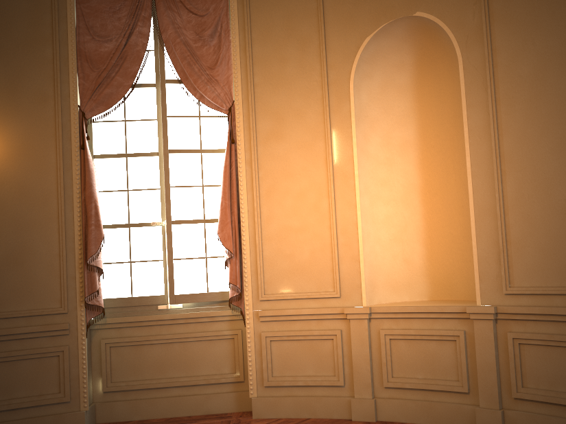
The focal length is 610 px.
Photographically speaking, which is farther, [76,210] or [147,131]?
[147,131]

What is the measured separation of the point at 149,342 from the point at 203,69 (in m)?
2.41

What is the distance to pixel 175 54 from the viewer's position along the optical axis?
17.6 ft

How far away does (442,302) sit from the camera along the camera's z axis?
15.4 feet

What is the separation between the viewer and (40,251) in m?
5.07

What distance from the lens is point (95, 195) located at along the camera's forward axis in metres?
5.11

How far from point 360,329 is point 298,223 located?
1.01 meters

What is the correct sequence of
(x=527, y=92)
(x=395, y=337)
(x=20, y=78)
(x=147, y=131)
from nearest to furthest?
(x=527, y=92) → (x=395, y=337) → (x=20, y=78) → (x=147, y=131)

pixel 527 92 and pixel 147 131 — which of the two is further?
pixel 147 131

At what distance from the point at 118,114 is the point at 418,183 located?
8.89ft

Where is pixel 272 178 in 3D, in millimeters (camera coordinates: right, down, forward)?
(-90, -281, 5168)

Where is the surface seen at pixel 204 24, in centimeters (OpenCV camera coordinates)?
(-68, -162, 534)

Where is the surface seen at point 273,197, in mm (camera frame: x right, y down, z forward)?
(-79, -118, 5154)

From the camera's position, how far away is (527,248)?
4012mm

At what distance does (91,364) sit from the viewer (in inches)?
211

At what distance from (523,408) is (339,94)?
277 centimetres

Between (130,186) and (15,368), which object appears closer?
(15,368)

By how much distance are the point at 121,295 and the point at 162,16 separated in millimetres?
2449

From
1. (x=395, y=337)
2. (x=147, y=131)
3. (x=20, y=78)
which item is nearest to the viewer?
(x=395, y=337)

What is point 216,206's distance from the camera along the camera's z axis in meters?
5.44

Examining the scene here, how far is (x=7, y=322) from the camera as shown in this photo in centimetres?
495

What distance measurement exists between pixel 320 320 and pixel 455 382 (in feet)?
3.87

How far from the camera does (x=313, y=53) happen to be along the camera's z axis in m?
5.11
